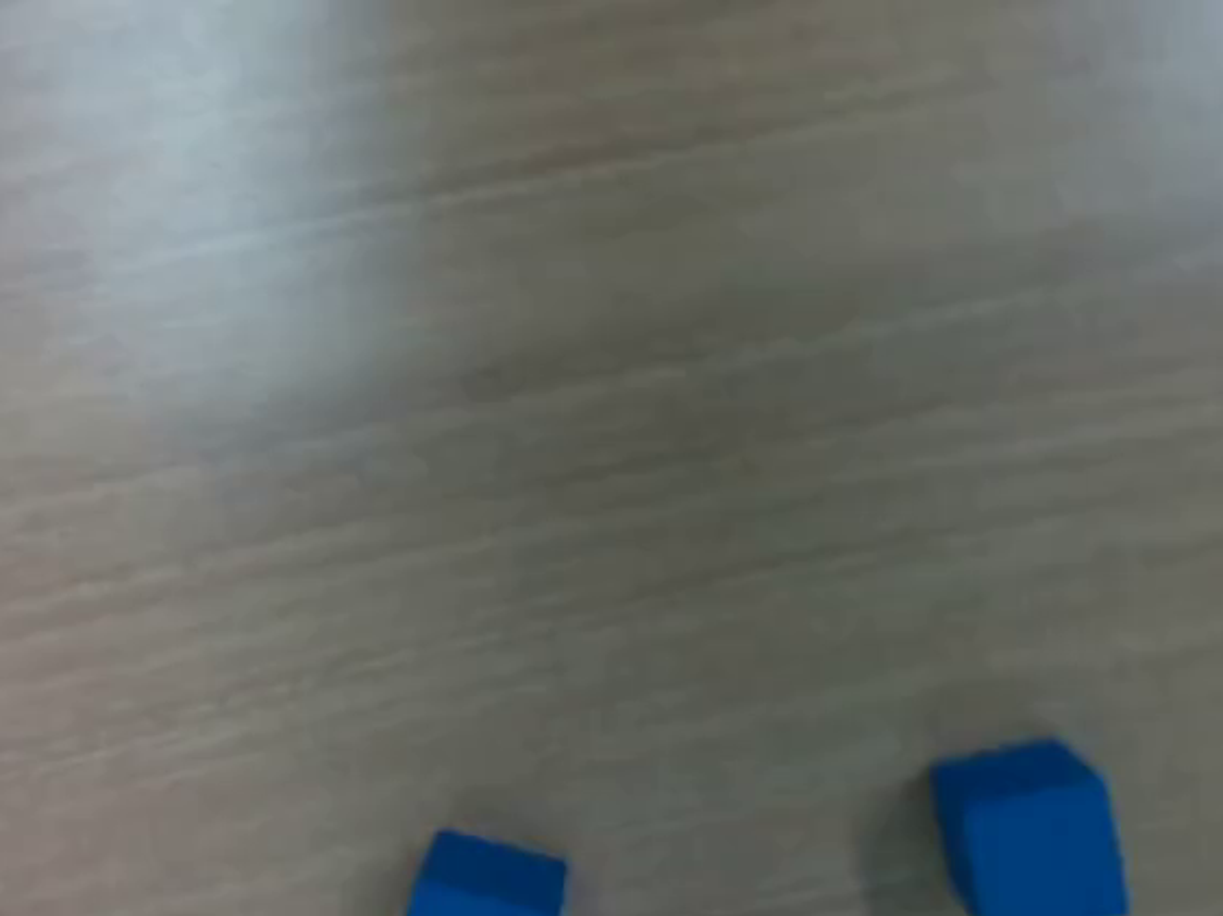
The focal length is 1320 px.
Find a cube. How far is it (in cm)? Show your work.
Location: (1026, 821)
Edges: (947, 856), (1112, 824)
Size in the image = √((1112 − 947)² + (856 − 824)²) = 168 px
Actual size ≈ 2.9 cm
Depth = focal length × actual size / size in the image = 1320 × 2.9 / 168 = 22.8 cm
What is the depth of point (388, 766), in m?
0.247
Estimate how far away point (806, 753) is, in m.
0.249
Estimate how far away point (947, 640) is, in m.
0.247
